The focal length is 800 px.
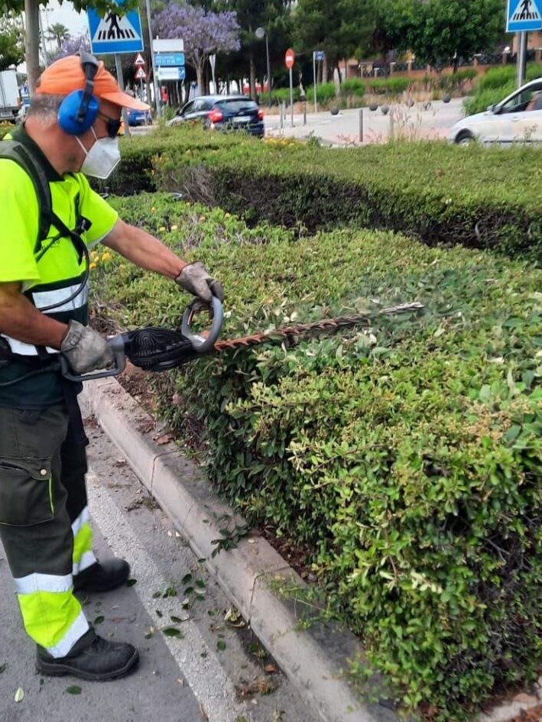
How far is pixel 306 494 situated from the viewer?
8.55ft

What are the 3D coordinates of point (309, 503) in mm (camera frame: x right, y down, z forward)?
(127, 479, 2670)

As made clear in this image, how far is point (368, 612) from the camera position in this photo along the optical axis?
89.5 inches

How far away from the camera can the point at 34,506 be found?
9.15 ft

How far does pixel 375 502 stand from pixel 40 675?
1.61 metres

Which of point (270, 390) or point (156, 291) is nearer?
point (270, 390)

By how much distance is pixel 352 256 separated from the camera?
14.1 ft

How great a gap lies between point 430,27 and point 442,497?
53.3 meters

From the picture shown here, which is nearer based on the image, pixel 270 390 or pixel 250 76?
pixel 270 390

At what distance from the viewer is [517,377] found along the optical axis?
8.48 feet

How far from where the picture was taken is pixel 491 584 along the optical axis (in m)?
2.29

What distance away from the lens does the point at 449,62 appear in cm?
5337

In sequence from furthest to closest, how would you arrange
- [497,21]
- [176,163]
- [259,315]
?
[497,21], [176,163], [259,315]

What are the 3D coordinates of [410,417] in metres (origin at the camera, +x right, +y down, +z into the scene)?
(0.42, 0.17, 2.43)

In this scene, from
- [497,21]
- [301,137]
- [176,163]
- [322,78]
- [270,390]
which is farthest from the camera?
[322,78]

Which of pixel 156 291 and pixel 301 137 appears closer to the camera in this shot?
pixel 156 291

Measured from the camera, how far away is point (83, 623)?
297 cm

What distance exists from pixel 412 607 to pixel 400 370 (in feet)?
2.80

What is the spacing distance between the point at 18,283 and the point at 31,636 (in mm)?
1384

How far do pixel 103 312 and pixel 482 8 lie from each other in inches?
1967

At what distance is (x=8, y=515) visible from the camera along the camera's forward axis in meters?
2.78

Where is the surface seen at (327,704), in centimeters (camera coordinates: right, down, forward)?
(18, 110, 255)

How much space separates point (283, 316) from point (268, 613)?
1192 mm
